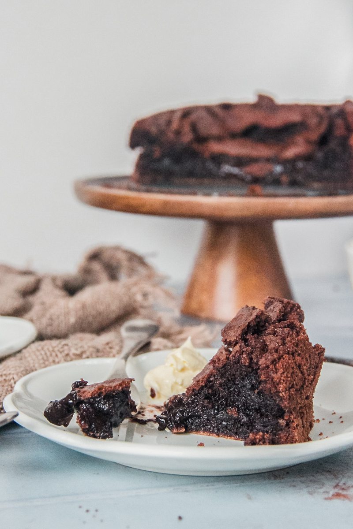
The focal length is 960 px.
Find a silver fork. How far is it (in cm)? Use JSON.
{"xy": [131, 346], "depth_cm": 58.4}
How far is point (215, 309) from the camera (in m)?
0.751
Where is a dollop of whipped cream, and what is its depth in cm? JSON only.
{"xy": [174, 372], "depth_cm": 52.7}
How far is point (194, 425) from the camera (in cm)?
48.6
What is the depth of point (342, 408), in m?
0.499
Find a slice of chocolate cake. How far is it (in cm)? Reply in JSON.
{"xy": [253, 381], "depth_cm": 47.9}
